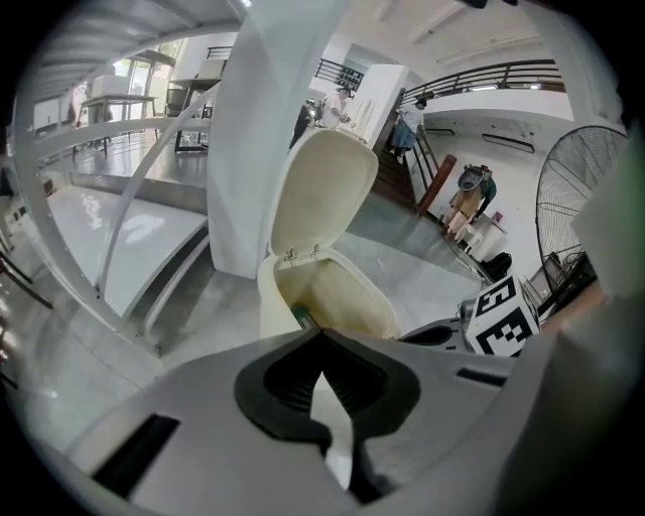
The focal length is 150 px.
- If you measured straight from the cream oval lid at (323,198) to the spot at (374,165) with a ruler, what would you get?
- Looks like 0.115 m.
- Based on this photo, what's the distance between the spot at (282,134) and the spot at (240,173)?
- 0.173 m
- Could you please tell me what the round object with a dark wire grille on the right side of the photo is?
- A large fan
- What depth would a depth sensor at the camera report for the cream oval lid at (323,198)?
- Roughly 0.263 m from the viewpoint.
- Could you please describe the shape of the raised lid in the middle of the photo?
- It is a rounded rectangle, close to an oval.
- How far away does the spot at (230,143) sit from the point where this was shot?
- I'd estimate 0.342 m.
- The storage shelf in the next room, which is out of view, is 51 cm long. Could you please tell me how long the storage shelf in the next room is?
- 51 cm
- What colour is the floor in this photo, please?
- Grey
